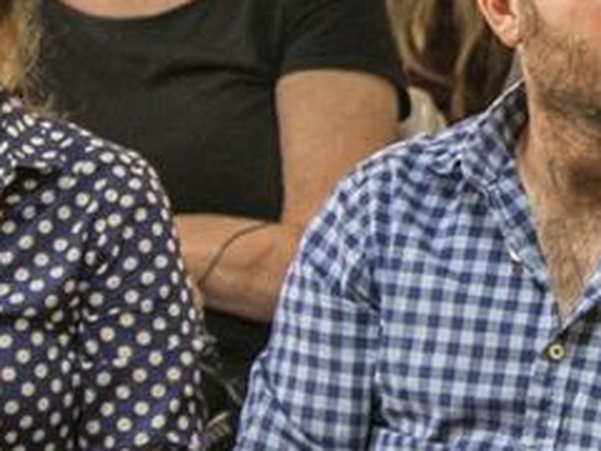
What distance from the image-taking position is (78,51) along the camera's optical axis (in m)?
8.32

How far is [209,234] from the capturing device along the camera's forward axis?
7996 millimetres

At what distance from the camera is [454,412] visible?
6.36 meters

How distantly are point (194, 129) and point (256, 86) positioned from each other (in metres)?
0.10

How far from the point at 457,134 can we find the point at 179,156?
64.3 inches

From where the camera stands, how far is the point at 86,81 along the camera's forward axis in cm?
829

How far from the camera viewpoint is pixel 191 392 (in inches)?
268

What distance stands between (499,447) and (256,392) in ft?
1.40

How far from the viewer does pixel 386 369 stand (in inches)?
254

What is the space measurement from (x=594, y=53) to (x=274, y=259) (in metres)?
1.68

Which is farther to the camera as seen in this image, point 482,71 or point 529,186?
point 482,71

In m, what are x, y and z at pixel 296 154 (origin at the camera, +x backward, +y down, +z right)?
(-8.09, -0.09, 0.00)

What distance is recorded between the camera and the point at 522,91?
663cm

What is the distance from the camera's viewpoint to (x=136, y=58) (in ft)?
27.1

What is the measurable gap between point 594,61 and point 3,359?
2.62ft

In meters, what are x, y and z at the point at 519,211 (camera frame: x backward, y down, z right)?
(-6.40, -0.01, 0.22)

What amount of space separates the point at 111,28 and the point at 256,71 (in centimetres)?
23

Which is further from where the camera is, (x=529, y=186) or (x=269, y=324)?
(x=269, y=324)

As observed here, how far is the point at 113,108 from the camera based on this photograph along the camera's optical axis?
27.0ft

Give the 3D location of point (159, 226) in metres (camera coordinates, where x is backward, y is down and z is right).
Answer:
(-6.85, 0.00, -0.15)
